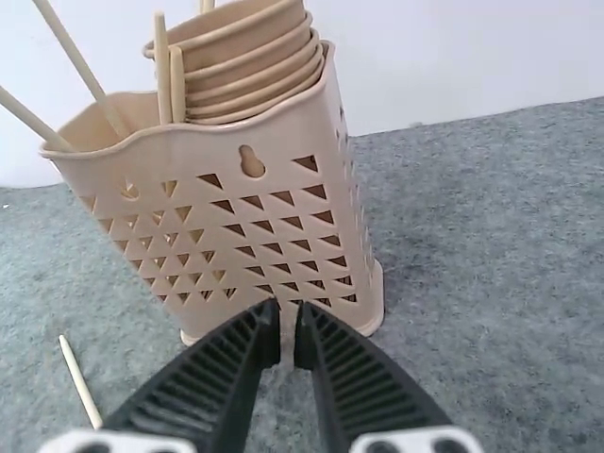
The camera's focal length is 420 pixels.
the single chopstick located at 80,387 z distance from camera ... 28.3 centimetres.
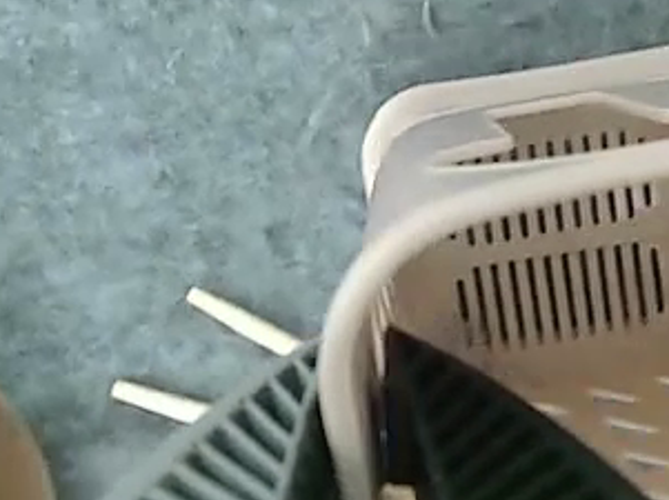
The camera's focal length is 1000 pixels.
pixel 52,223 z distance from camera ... 26.8 centimetres.
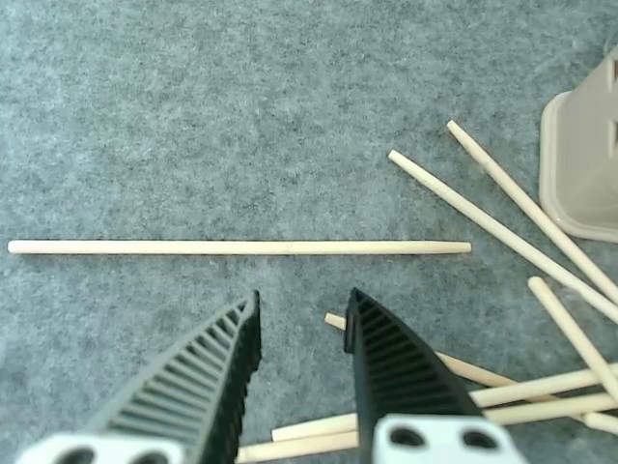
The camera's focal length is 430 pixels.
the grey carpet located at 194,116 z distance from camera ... 19.2 centimetres.
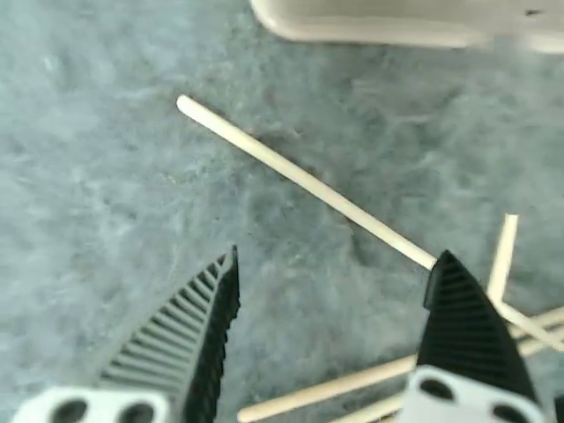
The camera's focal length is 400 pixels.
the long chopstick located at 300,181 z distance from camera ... 15.0 centimetres.
